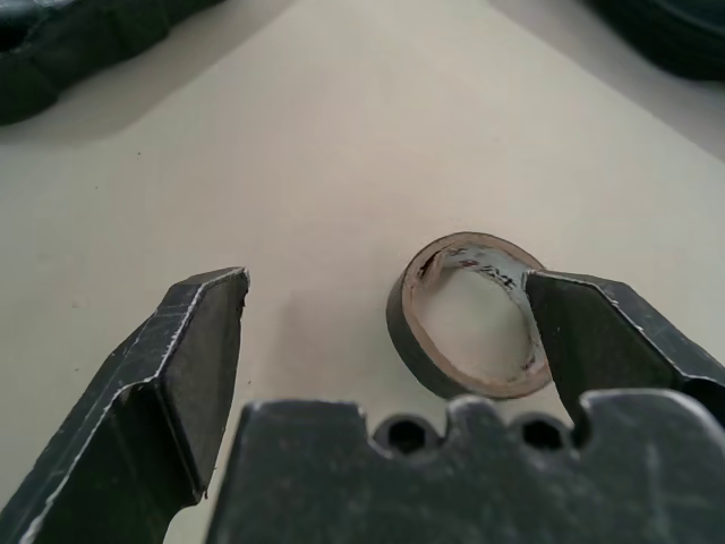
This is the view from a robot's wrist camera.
estimated depth of point (259, 351): 12 cm.
point (145, 109) distance from viewpoint: 15 cm.
point (355, 385)–point (300, 278) distance: 3 cm.
point (485, 234) ↔ point (276, 243) distance: 6 cm.
point (276, 243) distance from lens: 14 cm.
